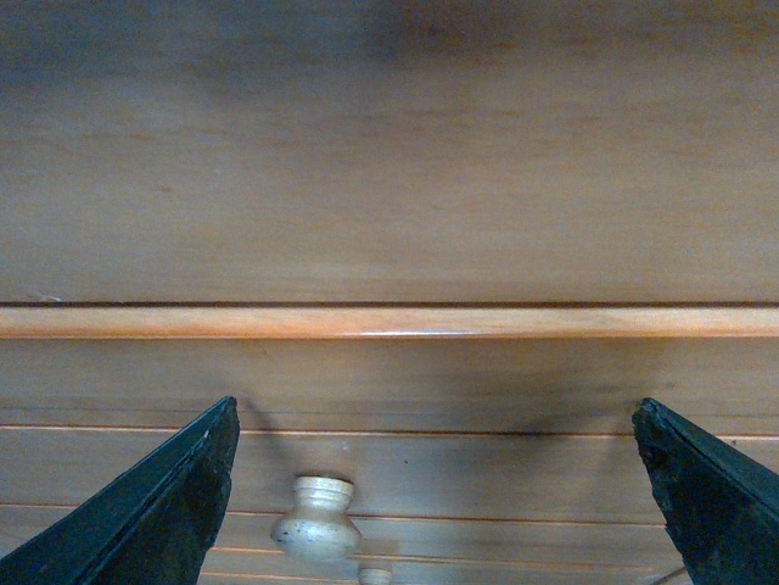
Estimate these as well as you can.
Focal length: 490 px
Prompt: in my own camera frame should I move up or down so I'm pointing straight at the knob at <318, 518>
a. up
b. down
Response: b

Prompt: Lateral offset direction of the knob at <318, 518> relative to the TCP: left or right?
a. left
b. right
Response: a

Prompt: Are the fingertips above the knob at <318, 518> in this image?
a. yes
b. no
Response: a

